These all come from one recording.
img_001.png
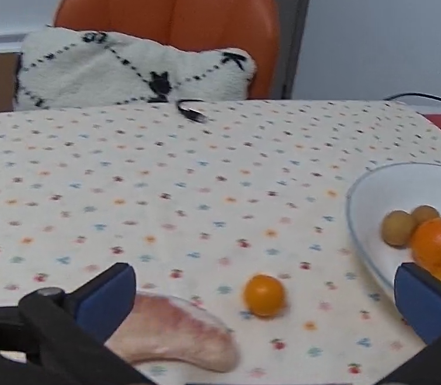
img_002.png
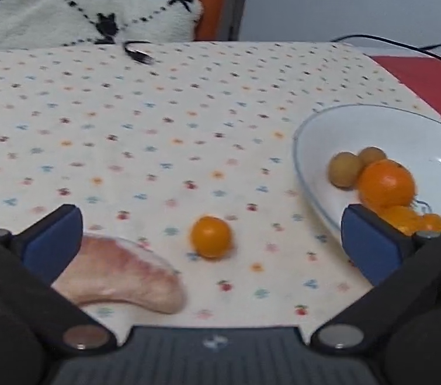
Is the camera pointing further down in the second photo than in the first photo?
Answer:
Yes.
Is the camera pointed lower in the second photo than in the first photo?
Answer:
Yes.
